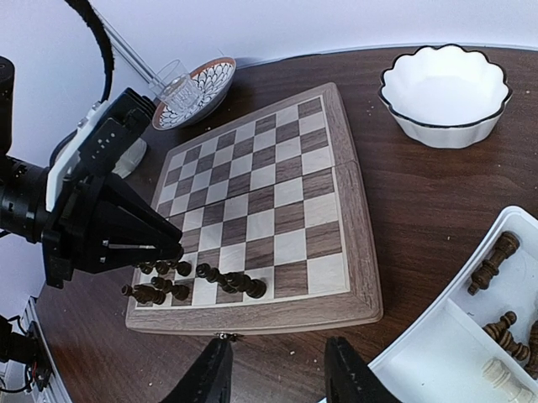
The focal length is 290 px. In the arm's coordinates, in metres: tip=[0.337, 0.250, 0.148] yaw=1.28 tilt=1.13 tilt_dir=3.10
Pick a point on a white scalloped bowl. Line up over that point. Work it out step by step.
White scalloped bowl: at (445, 94)
Where the gripper would land: (361, 365)
Gap right in the image ≈ 0.156 m
Gap up in the image ≈ 0.245 m
Image right, in the arm's axes = (cos(yaw), sin(yaw)) = (cos(1.28), sin(1.28)) = (0.287, 0.958)
Image up, in the arm's axes = (-sin(yaw), cos(yaw)) = (-0.958, 0.287)
Move = gap right * image right + gap up * image up = 0.156 * (0.287, 0.958) + 0.245 * (-0.958, 0.287) = (-0.190, 0.220) m
Target = tip + move = (0.337, 0.250) + (-0.190, 0.220) = (0.147, 0.470) m
Distance to move = sqrt((-0.190)^2 + 0.220^2) = 0.291 m
Lined up to begin with (within 0.02 m)? 0.291 >= 0.02, so no
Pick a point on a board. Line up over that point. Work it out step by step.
Board: at (262, 193)
Where the gripper would land: (361, 365)
Gap right in the image ≈ -0.069 m
Gap up in the image ≈ 0.172 m
Image right, in the arm's axes = (cos(yaw), sin(yaw)) = (cos(1.28), sin(1.28)) = (0.287, 0.958)
Image up, in the arm's axes = (-sin(yaw), cos(yaw)) = (-0.958, 0.287)
Move = gap right * image right + gap up * image up = -0.069 * (0.287, 0.958) + 0.172 * (-0.958, 0.287) = (-0.185, -0.017) m
Target = tip + move = (0.337, 0.250) + (-0.185, -0.017) = (0.152, 0.233) m
Distance to move = sqrt((-0.185)^2 + (-0.017)^2) = 0.186 m
Lined up to begin with (within 0.02 m)? 0.186 >= 0.02, so no
